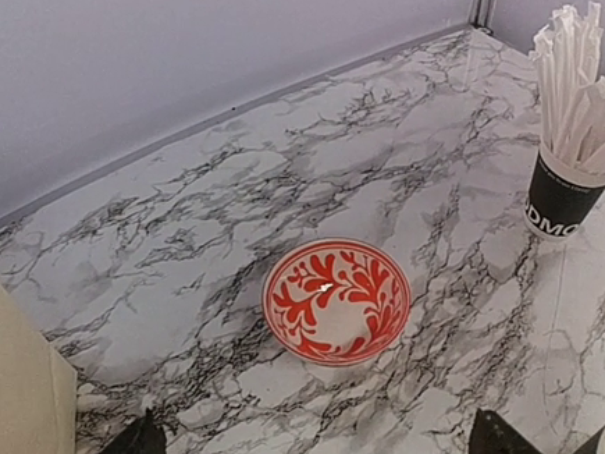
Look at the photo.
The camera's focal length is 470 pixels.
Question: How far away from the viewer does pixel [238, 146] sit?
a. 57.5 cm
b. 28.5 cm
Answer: a

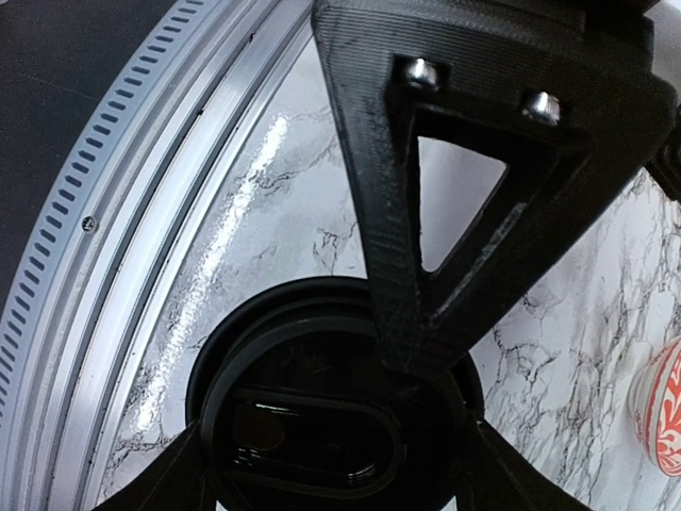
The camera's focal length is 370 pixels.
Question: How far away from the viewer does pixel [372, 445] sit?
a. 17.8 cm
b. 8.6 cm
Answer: b

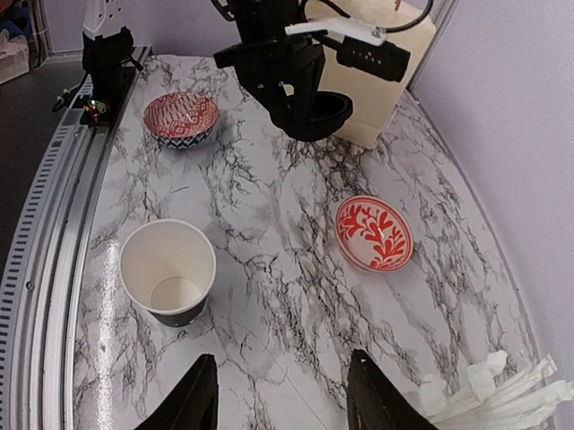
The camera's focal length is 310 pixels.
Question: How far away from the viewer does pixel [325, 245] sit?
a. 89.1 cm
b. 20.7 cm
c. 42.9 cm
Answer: c

